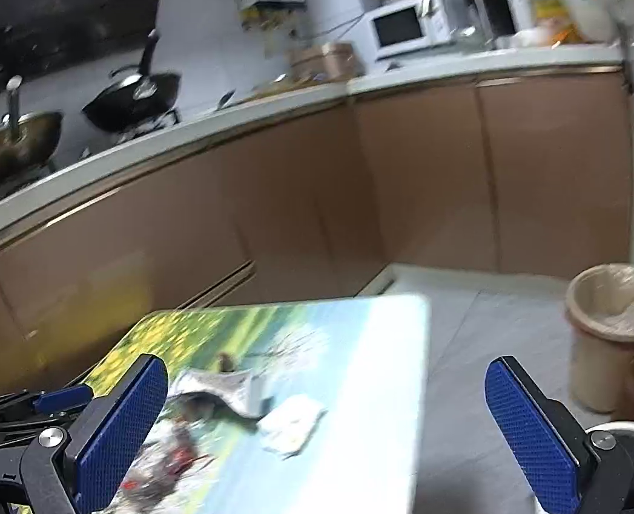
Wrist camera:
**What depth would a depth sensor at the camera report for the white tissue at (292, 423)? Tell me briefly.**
The white tissue at (292, 423) sits about 37.3 cm away.

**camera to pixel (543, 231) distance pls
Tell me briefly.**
It's roughly 99.4 cm from the lens.

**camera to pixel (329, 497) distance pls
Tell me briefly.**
Somewhere near 28.7 cm.

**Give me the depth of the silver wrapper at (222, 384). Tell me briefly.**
I'd say 41.5 cm.

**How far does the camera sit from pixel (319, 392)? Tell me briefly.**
Estimated at 42.3 cm.

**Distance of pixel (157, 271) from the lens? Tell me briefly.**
Roughly 76.0 cm from the viewpoint.

